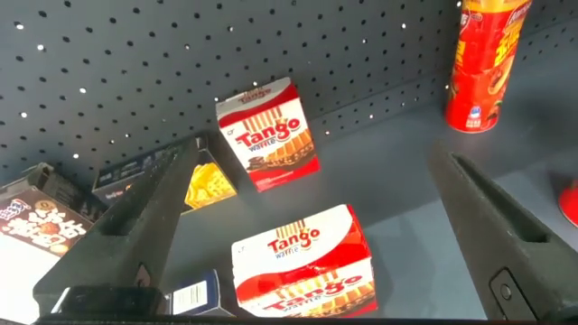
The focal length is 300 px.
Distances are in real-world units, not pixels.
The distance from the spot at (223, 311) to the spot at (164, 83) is 25 cm.
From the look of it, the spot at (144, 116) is 36 cm from the camera.
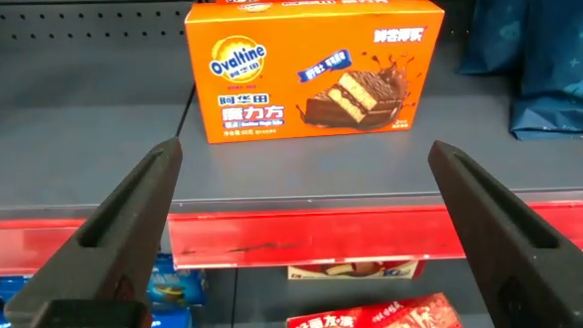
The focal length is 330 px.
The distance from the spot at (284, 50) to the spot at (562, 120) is 24 cm.
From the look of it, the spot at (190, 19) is 21 cm from the camera.
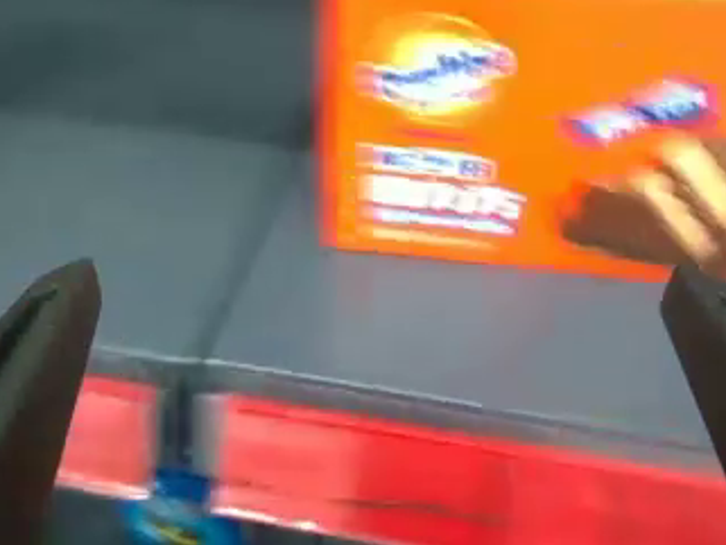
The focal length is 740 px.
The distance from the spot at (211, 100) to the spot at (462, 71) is 17 cm.
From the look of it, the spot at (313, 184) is 31 cm from the camera.
